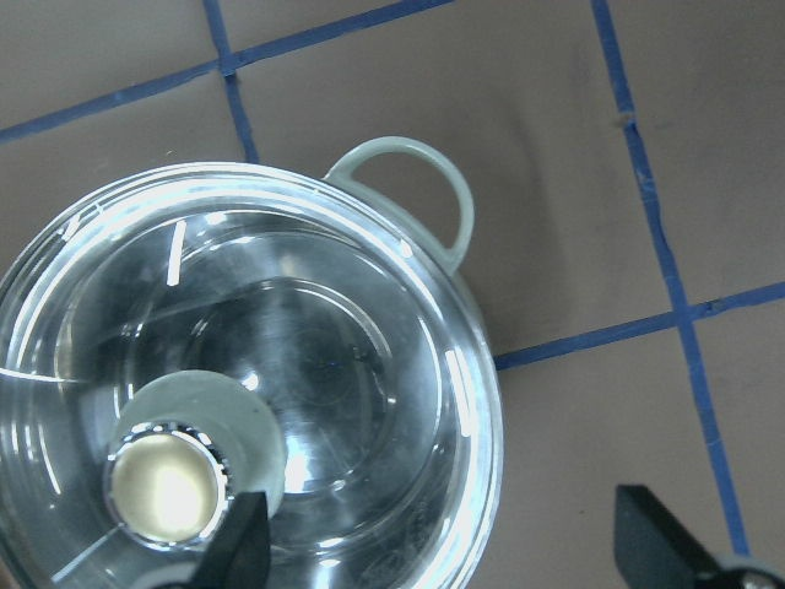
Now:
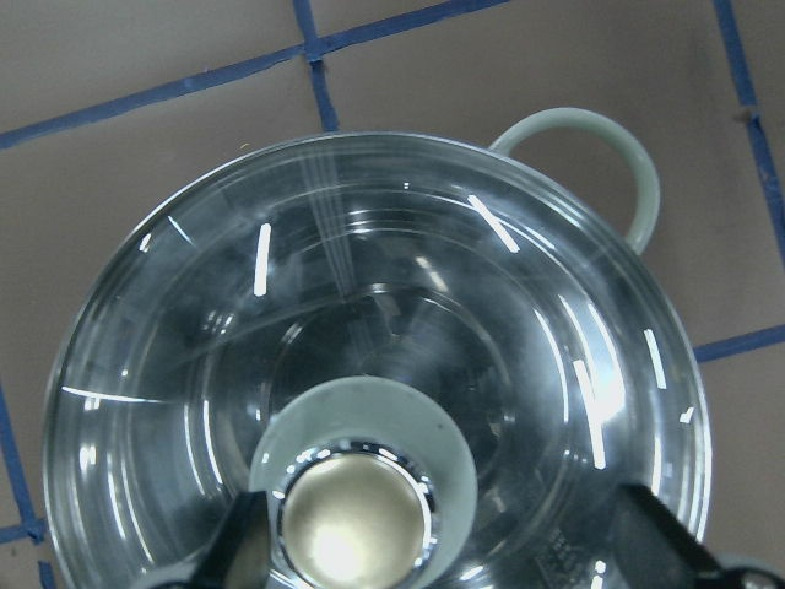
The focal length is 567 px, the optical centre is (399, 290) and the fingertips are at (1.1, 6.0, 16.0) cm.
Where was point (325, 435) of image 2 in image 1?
[157, 416]
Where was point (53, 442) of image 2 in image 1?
out of view
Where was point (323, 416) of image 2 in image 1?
[162, 401]
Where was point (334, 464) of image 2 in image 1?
[152, 440]
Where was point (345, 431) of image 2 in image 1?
[170, 414]
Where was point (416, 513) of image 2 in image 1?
[212, 483]
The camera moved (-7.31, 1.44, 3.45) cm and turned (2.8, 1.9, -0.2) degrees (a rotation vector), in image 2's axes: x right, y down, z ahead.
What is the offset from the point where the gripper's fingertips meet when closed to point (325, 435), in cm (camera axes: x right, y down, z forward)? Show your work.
In image 1: (157, 416)
Lens distortion: small
Without the rotation = (157, 416) rotated by (-2.8, -1.9, 0.2) degrees = (131, 447)
Shift in x = 131 − 325 = -194 px
Pixels from centre = 131 − 399 = -268 px
Depth = (focal length × move right − pixels from centre × move ahead) ÷ shift = (567 × (-7.31) − (-268) × 3.45) ÷ (-194) = (-4144.77 − (-924.6)) ÷ (-194) = -3220.17 ÷ (-194) = 16.6 cm
Right of the camera = (x − centre x) × depth ÷ focal length = (325 − 399) × 16.6 ÷ 567 = -2.2 cm
Down from the camera = (y − centre y) × depth ÷ focal length = (435 − 290) × 16.6 ÷ 567 = 4.2 cm
Offset = (right, down, depth) − fingertips = (-2.2, 4.2, 16.6) − (1.1, 6.0, 16.0) = (-3.3, -1.8, 0.6) cm
Would the fingertips close on that exact spot? maybe
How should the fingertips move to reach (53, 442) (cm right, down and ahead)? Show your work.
In image 1: out of view, so can't triangulate
Depth by eye ≈ 20.9 cm
Right of the camera = (x − centre x) × depth ÷ focal length = (53 − 399) × 20.9 ÷ 567 = -12.8 cm
Down from the camera = (y − centre y) × depth ÷ focal length = (442 − 290) × 20.9 ÷ 567 = 5.6 cm
Offset = (right, down, depth) − fingertips = (-12.8, 5.6, 20.9) − (1.1, 6.0, 16.0) = (-13.9, -0.4, 4.9) cm
Would the fingertips close on that exact spot? no
